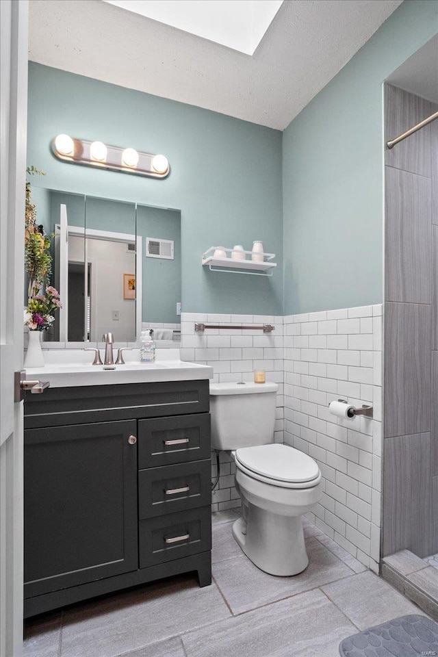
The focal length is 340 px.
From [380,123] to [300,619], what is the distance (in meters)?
2.17

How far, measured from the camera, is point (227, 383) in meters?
2.11

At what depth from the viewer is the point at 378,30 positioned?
1611mm

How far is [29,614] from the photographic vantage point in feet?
4.06

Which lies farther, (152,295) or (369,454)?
(152,295)

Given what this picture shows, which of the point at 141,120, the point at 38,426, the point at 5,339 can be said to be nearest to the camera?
the point at 5,339

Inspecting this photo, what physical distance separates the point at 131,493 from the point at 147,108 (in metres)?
2.08

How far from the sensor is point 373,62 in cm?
165

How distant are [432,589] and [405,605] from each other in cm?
13

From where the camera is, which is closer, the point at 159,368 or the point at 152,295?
the point at 159,368

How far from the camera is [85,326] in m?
1.88

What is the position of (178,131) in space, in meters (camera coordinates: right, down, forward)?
(-0.25, -1.21, 2.12)

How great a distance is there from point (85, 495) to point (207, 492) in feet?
1.67

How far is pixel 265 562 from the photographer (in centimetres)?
162

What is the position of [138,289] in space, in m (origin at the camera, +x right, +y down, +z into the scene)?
(-0.47, -0.23, 2.01)

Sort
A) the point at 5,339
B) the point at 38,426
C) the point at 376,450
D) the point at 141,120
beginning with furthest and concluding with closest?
the point at 141,120, the point at 376,450, the point at 38,426, the point at 5,339

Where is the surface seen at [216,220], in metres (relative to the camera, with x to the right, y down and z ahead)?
(-0.02, -0.70, 2.21)

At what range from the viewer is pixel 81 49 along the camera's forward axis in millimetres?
1736

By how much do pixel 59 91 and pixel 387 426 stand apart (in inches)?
94.3

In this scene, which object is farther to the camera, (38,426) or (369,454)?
(369,454)

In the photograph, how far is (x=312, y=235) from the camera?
212 centimetres

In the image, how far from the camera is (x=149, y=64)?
1.83 m

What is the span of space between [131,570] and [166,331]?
1170 millimetres
